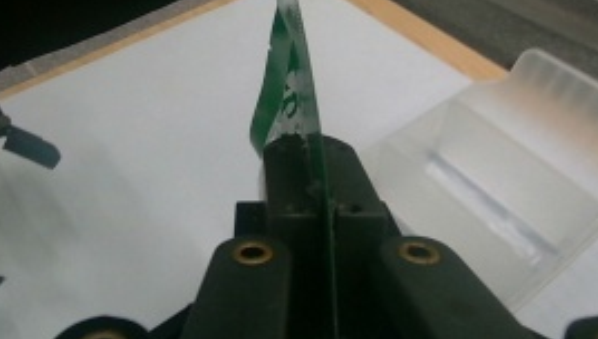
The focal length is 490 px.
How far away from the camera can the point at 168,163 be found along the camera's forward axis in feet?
1.386

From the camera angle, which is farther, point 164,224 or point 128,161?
point 128,161

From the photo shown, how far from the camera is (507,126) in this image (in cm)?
43.1

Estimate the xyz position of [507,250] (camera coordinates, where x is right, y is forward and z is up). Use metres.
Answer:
(0.128, 0.311, -0.050)

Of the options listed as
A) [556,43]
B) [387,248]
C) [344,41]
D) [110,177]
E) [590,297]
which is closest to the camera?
[387,248]

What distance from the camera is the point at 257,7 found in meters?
0.569

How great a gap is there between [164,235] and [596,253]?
1.082 ft

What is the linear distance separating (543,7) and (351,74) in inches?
59.51

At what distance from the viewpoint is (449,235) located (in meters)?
0.352

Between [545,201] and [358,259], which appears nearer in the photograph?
[358,259]

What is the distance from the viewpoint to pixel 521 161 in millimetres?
366

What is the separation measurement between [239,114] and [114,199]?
14.0 centimetres

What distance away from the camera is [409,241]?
76 millimetres

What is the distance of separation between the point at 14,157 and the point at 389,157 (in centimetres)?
32.9

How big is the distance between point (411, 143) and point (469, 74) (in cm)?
17.1

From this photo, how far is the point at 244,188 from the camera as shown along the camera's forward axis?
40.9 centimetres

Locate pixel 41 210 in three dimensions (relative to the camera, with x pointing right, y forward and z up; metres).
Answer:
(-0.215, 0.390, -0.034)

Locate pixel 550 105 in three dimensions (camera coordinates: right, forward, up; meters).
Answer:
(0.200, 0.400, 0.051)

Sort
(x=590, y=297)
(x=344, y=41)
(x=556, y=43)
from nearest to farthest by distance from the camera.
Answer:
(x=590, y=297) < (x=344, y=41) < (x=556, y=43)

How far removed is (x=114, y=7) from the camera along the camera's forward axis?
3.794 feet

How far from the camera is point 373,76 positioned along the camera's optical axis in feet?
1.642

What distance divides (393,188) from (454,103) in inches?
3.47

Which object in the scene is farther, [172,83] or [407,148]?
[172,83]
